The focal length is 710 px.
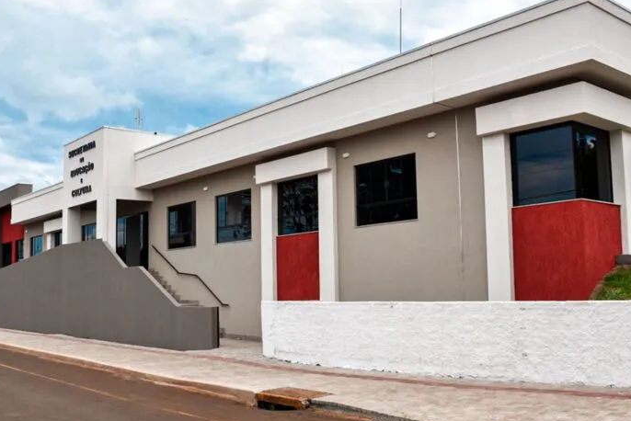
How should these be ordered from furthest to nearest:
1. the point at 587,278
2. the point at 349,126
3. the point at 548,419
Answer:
1. the point at 349,126
2. the point at 587,278
3. the point at 548,419

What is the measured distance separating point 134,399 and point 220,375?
219 centimetres

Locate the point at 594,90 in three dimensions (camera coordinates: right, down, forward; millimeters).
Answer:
(5299, -2279, 13288)

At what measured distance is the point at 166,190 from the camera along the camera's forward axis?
2608cm

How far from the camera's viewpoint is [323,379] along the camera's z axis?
42.3 ft

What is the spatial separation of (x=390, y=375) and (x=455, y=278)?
3.21 m

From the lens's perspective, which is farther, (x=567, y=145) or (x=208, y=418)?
(x=567, y=145)

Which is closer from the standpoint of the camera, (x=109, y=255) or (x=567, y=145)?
(x=567, y=145)

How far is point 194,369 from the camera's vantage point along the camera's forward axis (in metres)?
15.1

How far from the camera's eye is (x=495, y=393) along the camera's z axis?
10.5 meters

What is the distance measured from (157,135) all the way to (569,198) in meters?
18.3

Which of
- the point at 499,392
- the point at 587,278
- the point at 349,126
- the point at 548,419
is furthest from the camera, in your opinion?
the point at 349,126

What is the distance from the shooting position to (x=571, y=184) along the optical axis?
1363cm

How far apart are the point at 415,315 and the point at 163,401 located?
4661 millimetres

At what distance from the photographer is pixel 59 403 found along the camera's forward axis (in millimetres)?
11665

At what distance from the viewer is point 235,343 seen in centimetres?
2040

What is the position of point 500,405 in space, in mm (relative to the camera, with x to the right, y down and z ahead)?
(2533, 2670, 9639)

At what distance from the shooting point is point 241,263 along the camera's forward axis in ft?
72.4

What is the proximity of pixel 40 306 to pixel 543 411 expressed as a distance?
78.7 feet

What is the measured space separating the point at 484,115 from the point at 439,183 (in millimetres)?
1969

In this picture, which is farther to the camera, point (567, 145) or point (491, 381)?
point (567, 145)

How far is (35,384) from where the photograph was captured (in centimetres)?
1399

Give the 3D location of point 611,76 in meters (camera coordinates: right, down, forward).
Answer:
(5.70, -2.58, 13.49)
